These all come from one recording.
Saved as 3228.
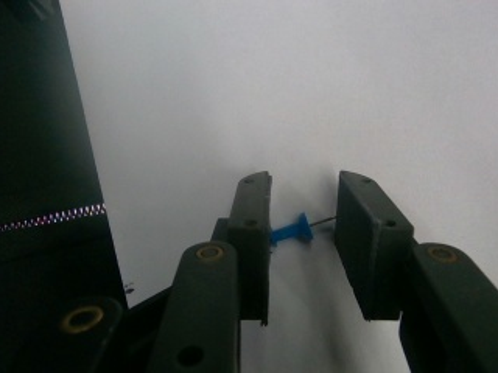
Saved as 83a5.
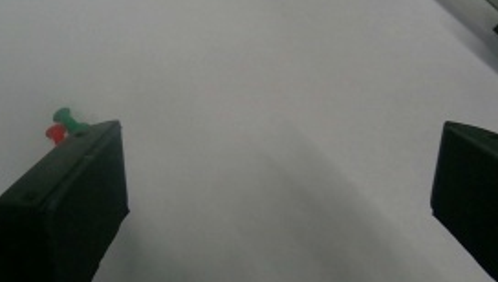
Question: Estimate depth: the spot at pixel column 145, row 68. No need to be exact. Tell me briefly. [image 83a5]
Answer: Roughly 6 inches.

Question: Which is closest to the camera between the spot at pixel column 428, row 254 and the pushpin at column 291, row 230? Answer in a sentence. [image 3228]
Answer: It's the spot at pixel column 428, row 254.

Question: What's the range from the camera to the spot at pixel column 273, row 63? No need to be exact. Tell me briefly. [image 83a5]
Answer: Maybe 6 inches.

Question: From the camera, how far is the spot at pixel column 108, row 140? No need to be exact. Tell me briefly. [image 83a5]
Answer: Close to 3 inches.

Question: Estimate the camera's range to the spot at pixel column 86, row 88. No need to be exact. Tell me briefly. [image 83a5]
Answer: Roughly 6 inches from the viewpoint.

